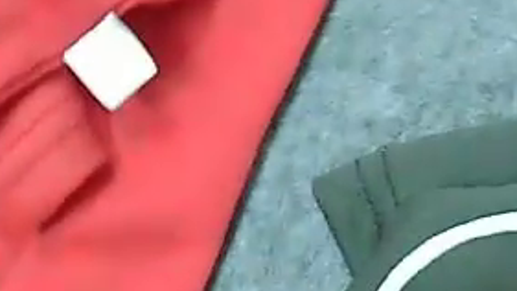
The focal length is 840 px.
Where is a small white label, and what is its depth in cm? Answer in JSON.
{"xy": [111, 61], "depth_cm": 18.7}
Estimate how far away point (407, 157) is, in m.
0.19
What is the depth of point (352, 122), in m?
0.20
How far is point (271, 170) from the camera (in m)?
0.20
